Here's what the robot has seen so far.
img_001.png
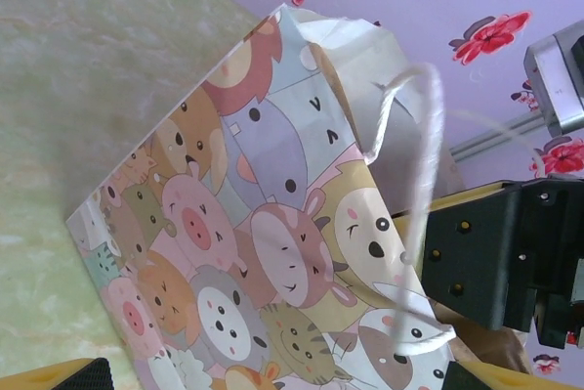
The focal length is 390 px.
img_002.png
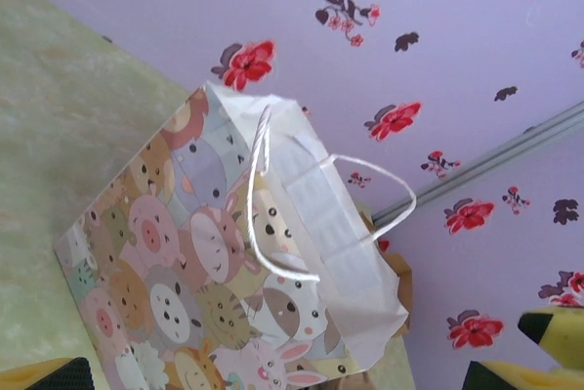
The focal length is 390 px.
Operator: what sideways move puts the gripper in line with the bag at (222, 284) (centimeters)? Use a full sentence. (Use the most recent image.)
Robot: Measured left/right from the fingertips, the bag at (222, 284) sits 3.8 cm left.
